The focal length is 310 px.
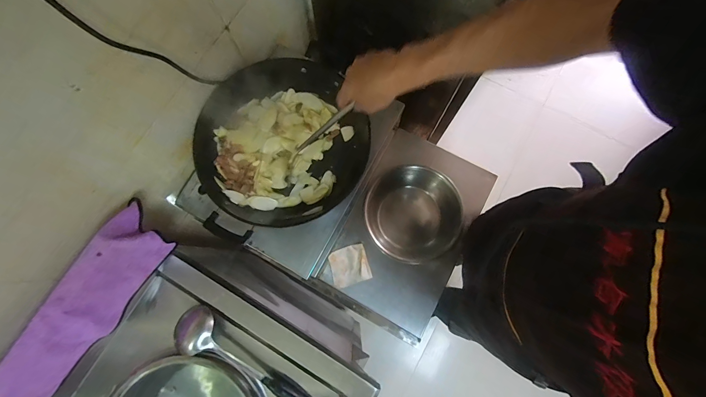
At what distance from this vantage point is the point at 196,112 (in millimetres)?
702

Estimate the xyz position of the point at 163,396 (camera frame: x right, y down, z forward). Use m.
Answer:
(-0.385, 0.403, 0.632)

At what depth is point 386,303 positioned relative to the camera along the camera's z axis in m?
0.847

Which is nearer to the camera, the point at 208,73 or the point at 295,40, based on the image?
the point at 208,73

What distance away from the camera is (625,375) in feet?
0.831

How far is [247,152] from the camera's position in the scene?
0.733 meters

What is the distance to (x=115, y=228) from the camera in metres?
0.554

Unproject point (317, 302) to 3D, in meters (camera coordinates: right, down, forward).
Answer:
(-0.134, 0.397, 1.186)

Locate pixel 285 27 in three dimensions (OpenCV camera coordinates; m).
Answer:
(-0.183, -0.459, 0.836)

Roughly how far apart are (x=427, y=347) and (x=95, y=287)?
1.381m

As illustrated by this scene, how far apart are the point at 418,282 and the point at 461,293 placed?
32.8 cm

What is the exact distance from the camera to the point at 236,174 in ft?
2.422

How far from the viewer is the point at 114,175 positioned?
619 millimetres

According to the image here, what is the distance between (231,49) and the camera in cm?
66.1

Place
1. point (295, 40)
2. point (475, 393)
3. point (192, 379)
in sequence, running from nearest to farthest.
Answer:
point (192, 379), point (295, 40), point (475, 393)

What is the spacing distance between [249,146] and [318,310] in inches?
28.14

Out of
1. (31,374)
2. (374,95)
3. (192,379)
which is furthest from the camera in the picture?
(192,379)

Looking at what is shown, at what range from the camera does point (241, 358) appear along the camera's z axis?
25.64 inches

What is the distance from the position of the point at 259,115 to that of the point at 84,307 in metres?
0.507

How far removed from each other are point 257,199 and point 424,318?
21.15 inches

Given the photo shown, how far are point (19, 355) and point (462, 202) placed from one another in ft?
3.103

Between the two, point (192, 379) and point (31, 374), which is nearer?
point (31, 374)

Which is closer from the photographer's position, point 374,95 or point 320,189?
point 374,95
